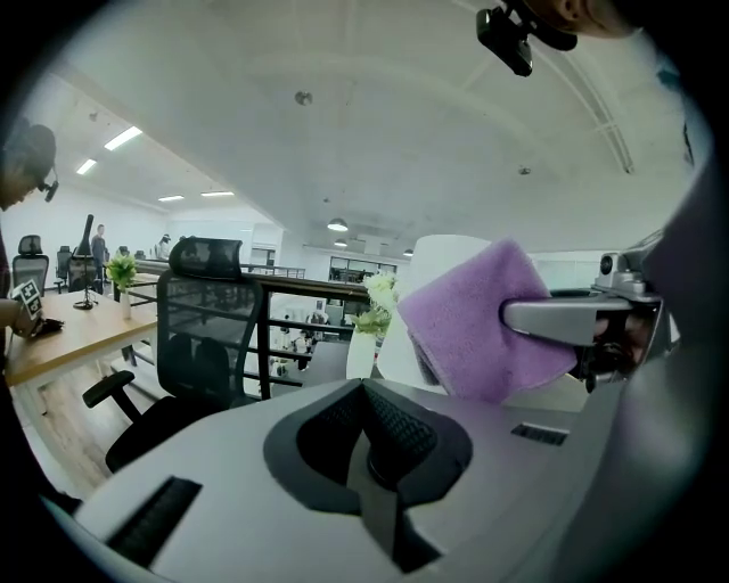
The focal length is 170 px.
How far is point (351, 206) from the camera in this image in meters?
4.907

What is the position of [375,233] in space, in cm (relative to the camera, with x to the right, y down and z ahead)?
(44.1, -240.0, 671.0)

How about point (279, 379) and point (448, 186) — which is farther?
point (448, 186)

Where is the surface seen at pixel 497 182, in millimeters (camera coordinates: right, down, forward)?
(2795, -2335, 2713)

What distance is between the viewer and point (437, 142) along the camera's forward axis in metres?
2.233

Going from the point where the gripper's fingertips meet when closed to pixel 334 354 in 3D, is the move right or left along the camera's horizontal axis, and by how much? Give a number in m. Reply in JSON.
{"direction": "left", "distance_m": 0.126}

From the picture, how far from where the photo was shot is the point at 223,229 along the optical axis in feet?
13.818

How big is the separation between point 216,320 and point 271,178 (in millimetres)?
3391

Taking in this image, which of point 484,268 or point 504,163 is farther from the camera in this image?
point 504,163

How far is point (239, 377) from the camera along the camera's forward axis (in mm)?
527

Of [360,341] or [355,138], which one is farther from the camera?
[355,138]

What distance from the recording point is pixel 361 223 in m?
6.093

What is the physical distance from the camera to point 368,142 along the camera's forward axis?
8.143ft

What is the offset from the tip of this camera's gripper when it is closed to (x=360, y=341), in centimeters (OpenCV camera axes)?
(-1.8, 7.3, 33.5)

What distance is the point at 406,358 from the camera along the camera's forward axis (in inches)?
6.92

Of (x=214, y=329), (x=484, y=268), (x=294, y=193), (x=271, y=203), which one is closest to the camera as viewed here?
(x=484, y=268)

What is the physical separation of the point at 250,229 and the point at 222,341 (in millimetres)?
5362

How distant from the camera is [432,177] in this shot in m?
3.164

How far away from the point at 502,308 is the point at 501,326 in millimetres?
17

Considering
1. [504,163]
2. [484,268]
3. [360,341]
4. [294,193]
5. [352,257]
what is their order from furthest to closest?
[352,257], [294,193], [504,163], [360,341], [484,268]

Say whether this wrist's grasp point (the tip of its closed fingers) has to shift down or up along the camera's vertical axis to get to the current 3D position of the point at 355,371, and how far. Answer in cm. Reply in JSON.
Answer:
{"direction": "down", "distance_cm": 16.5}

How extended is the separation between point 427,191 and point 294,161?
3.151m

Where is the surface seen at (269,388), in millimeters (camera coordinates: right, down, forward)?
(-551, 556, 851)

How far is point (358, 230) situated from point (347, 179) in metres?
2.940

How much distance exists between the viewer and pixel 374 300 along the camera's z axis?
427mm

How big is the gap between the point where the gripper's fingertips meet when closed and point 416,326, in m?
0.064

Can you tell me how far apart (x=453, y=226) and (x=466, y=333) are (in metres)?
6.245
